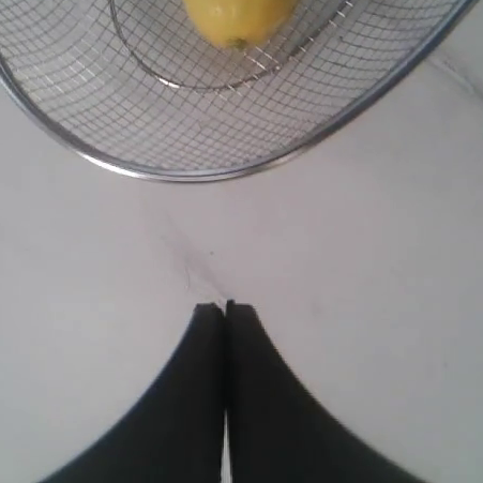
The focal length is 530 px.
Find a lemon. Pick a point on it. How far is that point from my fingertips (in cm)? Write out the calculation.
Where the fingertips would meet: pixel (225, 342), depth ≈ 12.0 cm
Lemon: pixel (236, 6), depth ≈ 23.1 cm
Ahead = object depth - fingertip depth = 23.1 - 12.0 = 11.1 cm
Right of the fingertips ≈ 0.6 cm
Down from the fingertips ≈ -11.7 cm
Total distance = sqrt(ahead^2 + right^2 + down^2) = sqrt(11.1^2 + 0.6^2 + (-11.7)^2) = 16.1 cm
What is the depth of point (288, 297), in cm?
28.9
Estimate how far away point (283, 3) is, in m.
0.236
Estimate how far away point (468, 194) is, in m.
0.282
